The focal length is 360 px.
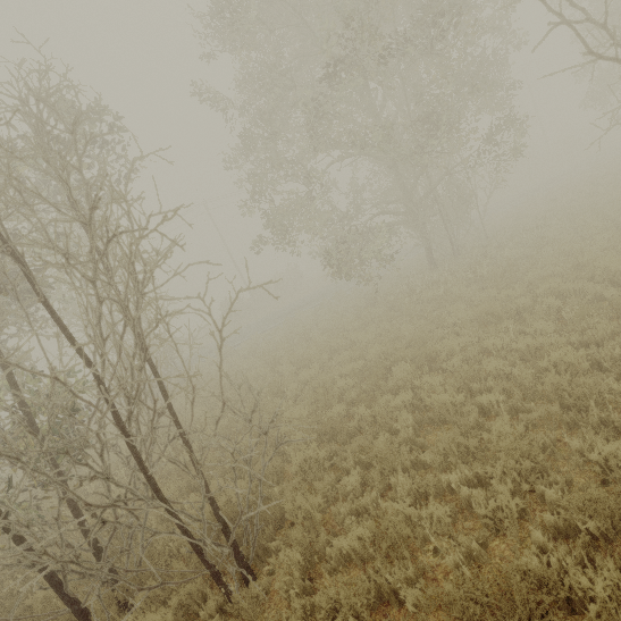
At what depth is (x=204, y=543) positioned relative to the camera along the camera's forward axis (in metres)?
4.43

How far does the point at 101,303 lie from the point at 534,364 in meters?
6.80

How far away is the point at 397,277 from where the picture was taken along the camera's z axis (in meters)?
18.9

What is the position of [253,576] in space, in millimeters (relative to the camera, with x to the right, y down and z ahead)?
(-780, 3689, 4917)

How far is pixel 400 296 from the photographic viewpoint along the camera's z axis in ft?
47.1

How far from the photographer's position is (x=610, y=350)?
5.49 metres

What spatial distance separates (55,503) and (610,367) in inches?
521

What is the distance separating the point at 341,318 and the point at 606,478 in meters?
11.4

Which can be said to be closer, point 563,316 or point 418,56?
point 563,316

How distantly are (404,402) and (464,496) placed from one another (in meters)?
2.83

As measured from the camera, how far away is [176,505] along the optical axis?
23.7 feet

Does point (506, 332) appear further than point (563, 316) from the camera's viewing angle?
Yes

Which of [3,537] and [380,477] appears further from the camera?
[3,537]

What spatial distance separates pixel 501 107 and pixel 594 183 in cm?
702

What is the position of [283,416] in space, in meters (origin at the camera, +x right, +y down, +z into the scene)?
(-0.64, 2.54, 8.58)

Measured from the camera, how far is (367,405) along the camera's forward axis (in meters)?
7.47

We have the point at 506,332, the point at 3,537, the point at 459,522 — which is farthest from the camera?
the point at 3,537

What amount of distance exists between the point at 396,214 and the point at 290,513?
1450 cm

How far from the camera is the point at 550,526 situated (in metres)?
3.58

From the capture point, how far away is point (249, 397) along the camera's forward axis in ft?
38.9

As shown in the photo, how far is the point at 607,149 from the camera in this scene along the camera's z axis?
32.9 metres

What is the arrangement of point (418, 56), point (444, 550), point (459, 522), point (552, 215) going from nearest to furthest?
point (444, 550) < point (459, 522) < point (418, 56) < point (552, 215)
